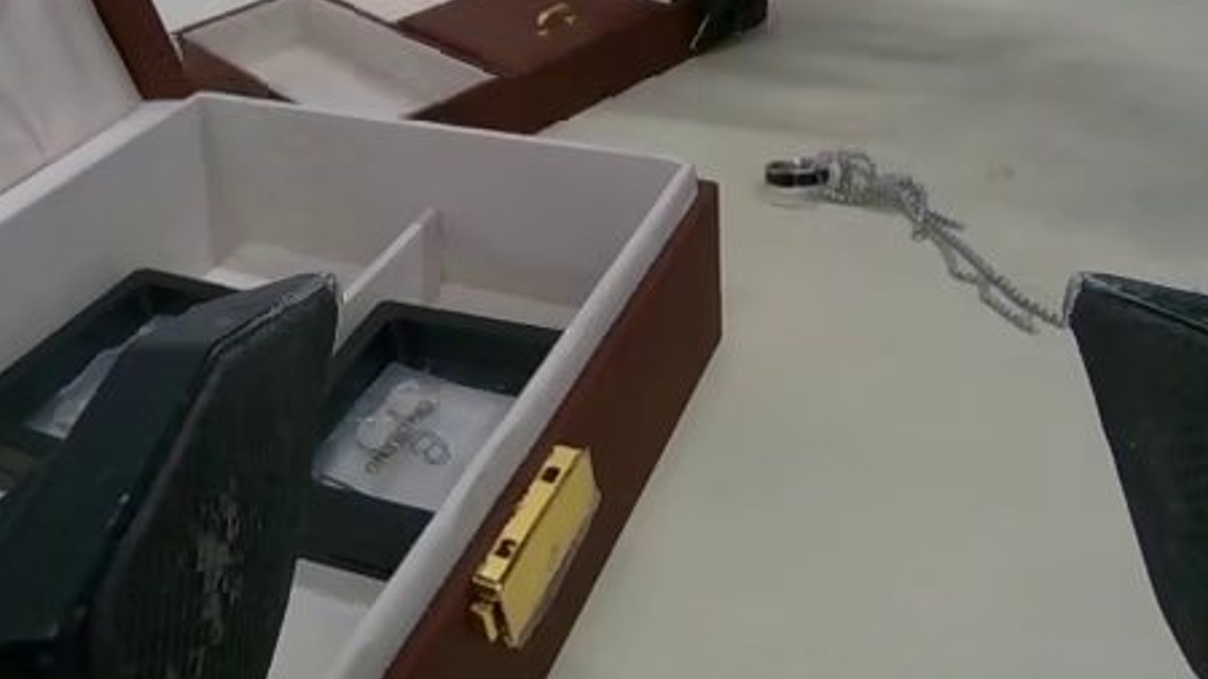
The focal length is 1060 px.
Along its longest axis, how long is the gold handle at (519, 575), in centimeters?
around 3.6 cm

